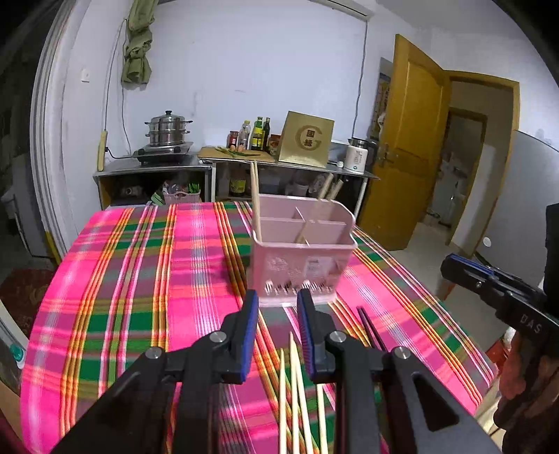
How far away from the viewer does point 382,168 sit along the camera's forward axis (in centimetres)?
140.5

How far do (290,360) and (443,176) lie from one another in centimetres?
395.8

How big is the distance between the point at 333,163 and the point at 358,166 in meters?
0.22

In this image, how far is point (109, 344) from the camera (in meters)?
0.20

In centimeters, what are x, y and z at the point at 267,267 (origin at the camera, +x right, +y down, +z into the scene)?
(-1.1, 3.6, 28.1)

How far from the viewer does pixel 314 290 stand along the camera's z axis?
32.1 centimetres

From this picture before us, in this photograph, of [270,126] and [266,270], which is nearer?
[266,270]

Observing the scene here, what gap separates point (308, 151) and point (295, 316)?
1092mm

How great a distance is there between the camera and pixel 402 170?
146.5 cm

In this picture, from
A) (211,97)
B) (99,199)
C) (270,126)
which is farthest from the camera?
(270,126)

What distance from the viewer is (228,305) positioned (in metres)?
0.30

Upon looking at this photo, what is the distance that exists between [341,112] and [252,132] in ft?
2.49

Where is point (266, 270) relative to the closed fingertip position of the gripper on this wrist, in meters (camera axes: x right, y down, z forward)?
(-0.013, 0.006, 0.154)

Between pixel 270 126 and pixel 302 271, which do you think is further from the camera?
pixel 270 126

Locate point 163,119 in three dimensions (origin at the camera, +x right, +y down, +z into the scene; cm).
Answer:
(-65.2, -69.9, 97.5)

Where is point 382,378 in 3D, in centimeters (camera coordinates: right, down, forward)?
(4.0, 5.2, 6.1)

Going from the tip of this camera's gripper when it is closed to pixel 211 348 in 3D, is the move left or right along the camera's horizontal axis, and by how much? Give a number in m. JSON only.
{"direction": "left", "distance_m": 0.024}

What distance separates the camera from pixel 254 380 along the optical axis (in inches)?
8.28

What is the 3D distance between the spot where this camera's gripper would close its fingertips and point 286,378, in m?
0.15

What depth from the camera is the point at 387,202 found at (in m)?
1.58

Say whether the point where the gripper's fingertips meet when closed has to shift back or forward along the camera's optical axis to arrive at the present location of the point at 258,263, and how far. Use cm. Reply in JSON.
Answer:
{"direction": "forward", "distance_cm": 15.0}

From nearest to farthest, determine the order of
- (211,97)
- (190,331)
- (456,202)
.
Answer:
(190,331)
(211,97)
(456,202)

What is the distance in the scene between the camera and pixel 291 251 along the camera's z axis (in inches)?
10.72

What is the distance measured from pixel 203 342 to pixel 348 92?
1.92 metres

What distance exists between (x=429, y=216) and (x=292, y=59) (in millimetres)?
3168

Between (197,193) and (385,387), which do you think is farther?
(197,193)

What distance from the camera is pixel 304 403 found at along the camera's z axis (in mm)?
187
